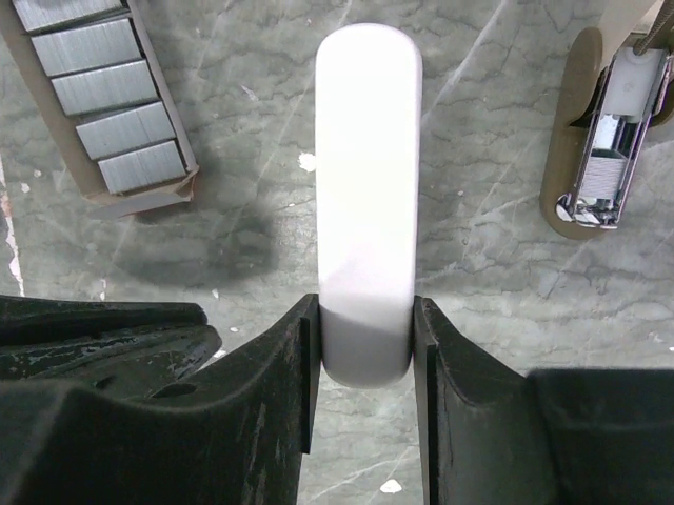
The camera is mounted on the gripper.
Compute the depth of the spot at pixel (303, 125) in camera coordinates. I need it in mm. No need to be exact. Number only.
160
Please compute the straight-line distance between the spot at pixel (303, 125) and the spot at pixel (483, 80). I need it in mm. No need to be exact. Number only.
62
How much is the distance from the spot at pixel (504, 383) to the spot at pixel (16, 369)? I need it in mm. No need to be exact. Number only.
103
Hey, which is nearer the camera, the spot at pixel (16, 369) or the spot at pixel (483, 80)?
spot at pixel (16, 369)
